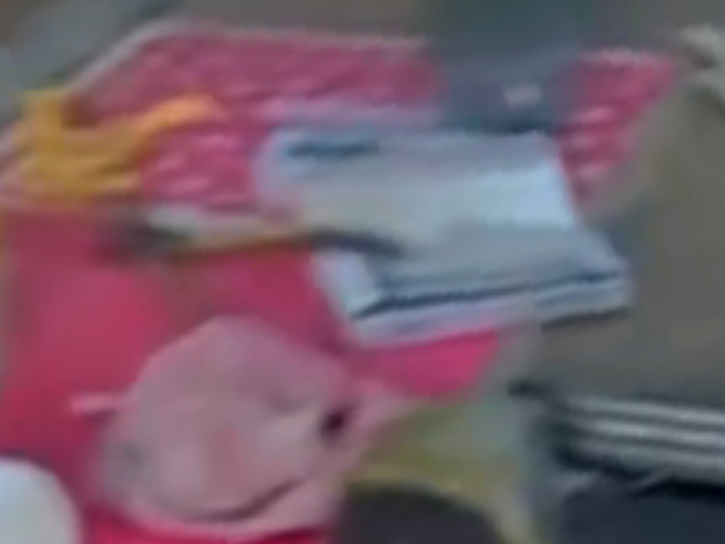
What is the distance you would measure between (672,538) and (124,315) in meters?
0.31

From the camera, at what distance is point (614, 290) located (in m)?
0.88

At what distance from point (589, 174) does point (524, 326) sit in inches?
7.25

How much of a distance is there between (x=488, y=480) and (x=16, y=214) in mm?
442

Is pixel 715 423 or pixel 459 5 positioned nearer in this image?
pixel 715 423

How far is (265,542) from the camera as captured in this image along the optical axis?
71.0 centimetres

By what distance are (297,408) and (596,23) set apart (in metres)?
0.48

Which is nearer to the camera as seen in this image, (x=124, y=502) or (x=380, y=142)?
(x=124, y=502)

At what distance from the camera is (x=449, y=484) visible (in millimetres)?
624

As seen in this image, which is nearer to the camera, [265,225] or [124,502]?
[124,502]

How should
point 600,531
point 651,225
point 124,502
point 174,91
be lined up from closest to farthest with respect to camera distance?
point 600,531, point 124,502, point 651,225, point 174,91

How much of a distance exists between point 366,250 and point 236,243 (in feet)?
0.24

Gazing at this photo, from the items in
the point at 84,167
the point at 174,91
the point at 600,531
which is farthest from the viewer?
the point at 174,91

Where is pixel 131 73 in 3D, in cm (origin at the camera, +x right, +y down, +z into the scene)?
(-13.0, -11.2, 118.5)

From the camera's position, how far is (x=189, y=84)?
1.16 meters

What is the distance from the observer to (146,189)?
3.323 ft

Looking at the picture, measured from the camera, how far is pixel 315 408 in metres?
0.76

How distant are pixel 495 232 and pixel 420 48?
249mm

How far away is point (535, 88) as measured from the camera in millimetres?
1142

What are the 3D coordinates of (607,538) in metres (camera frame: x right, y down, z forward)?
(0.076, 0.083, 0.632)

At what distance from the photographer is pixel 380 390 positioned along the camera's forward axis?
30.72 inches

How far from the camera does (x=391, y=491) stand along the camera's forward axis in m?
0.62

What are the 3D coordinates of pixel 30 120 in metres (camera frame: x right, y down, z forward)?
(-0.169, -0.077, 1.070)
